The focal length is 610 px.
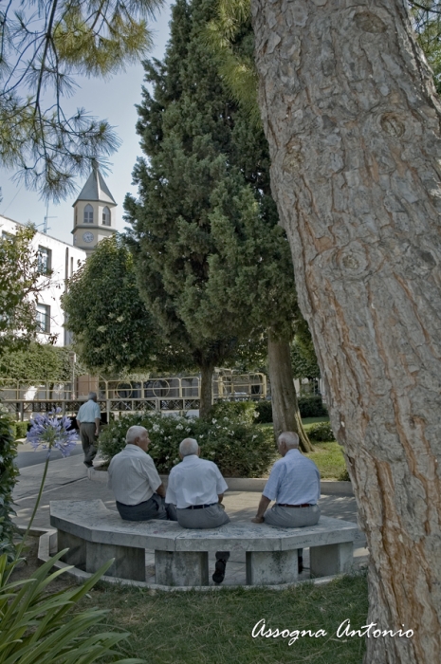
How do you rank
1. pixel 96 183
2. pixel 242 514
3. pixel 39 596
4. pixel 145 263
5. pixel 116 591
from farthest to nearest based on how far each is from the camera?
pixel 145 263
pixel 242 514
pixel 96 183
pixel 116 591
pixel 39 596

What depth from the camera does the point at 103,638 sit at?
3021 mm

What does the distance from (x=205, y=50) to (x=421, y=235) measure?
41.0 feet

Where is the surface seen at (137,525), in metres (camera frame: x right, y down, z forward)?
(-0.73, 1.71, 5.41)

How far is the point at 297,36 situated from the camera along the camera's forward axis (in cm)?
202

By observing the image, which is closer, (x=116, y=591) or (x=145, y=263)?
(x=116, y=591)

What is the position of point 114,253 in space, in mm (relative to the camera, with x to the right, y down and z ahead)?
(-3048, -2245, 17516)

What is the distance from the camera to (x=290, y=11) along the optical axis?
2.05 meters

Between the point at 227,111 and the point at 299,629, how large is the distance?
11508 mm

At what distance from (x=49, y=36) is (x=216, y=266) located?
583 centimetres

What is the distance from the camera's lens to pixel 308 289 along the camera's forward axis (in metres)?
1.93

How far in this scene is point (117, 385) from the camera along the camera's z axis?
85.5 ft

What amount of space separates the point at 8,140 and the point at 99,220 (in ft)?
235

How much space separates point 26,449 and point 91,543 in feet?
54.7

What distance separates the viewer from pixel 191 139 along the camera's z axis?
1303 centimetres

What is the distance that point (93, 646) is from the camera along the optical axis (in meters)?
2.72

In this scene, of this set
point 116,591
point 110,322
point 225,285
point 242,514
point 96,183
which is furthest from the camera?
point 110,322

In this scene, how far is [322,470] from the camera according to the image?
11.2 meters

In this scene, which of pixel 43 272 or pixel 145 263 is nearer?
pixel 43 272

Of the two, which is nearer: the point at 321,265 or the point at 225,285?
the point at 321,265

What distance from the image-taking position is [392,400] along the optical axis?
1.73 m

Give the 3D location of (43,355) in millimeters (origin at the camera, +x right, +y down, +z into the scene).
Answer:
(-9362, 1227, 32219)

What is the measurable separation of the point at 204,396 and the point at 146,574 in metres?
8.19
